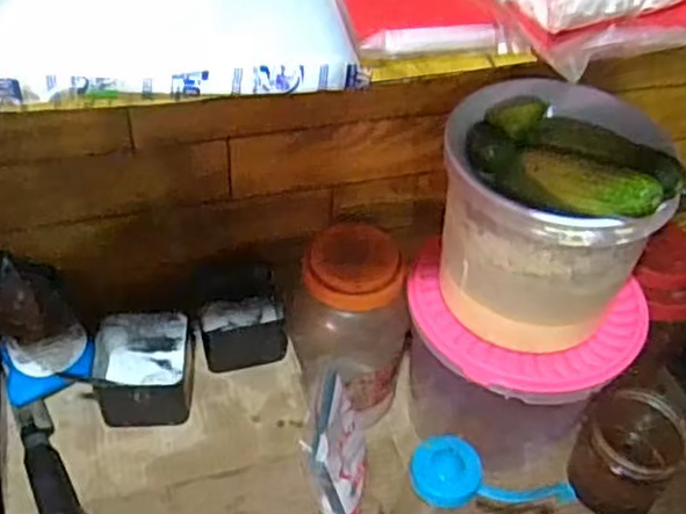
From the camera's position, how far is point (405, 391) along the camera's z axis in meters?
0.88

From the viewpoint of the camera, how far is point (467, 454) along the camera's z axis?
2.233ft

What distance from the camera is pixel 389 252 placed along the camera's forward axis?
2.384 feet

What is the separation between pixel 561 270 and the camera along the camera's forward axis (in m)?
0.60

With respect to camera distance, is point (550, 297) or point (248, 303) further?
point (248, 303)

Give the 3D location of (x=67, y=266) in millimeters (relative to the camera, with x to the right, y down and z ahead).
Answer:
(-241, 8, 705)

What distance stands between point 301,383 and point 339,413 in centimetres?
4.4

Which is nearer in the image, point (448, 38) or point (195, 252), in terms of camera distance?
point (448, 38)

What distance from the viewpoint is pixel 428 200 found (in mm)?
780

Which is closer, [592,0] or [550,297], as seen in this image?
[592,0]

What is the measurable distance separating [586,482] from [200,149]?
1.606 feet

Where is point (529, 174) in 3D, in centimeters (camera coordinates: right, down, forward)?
(14.0, -6.2, 60.4)

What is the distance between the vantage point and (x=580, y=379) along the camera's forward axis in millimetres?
664

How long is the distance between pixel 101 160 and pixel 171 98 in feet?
1.18

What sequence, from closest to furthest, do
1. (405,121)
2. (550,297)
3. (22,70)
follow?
(22,70) < (550,297) < (405,121)

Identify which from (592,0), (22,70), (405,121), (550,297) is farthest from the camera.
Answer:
(405,121)

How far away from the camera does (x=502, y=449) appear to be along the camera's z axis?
2.718 ft

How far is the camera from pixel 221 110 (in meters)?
0.65

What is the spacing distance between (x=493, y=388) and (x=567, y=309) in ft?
0.30

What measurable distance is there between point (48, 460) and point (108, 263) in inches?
6.91

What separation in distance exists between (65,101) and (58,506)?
412 mm

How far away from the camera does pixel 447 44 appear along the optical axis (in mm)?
346

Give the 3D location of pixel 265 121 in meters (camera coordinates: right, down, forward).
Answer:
(-0.065, -0.113, 0.670)
